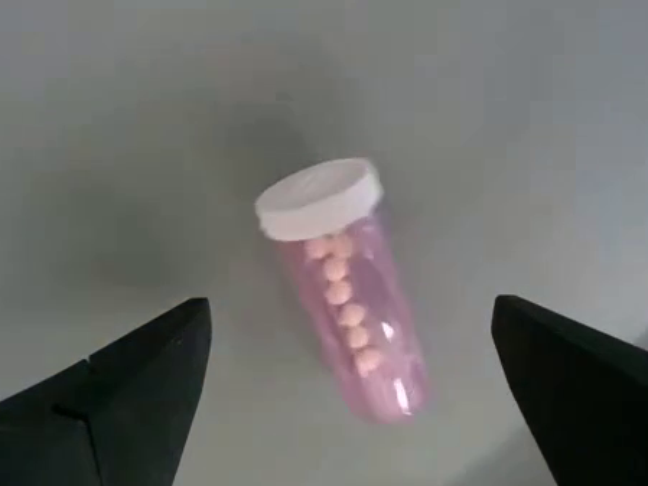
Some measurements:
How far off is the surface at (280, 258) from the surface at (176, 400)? approx. 1.6 inches
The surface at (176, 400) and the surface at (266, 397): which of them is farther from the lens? the surface at (266, 397)
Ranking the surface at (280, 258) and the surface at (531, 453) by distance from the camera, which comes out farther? the surface at (531, 453)
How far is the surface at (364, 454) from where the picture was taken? approx. 5.4 inches
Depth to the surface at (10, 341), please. approx. 3.9 inches
